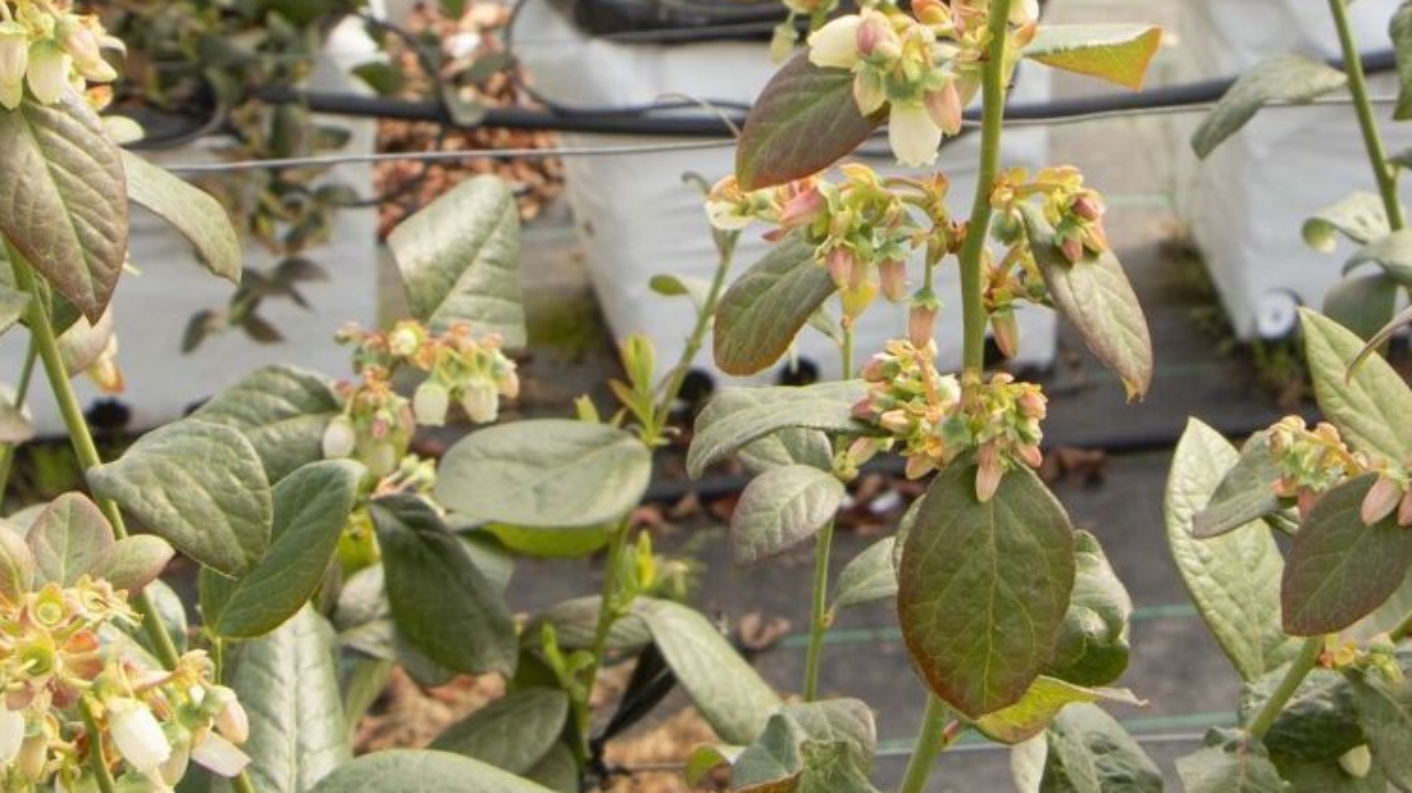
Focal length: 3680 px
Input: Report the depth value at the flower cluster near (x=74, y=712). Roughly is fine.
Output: 58 centimetres
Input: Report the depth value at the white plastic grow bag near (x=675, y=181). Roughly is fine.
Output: 135 centimetres
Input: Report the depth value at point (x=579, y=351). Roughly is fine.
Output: 148 centimetres
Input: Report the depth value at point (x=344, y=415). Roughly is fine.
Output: 77 centimetres
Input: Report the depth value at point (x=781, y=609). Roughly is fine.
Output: 131 centimetres
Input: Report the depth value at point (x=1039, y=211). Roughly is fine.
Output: 59 centimetres
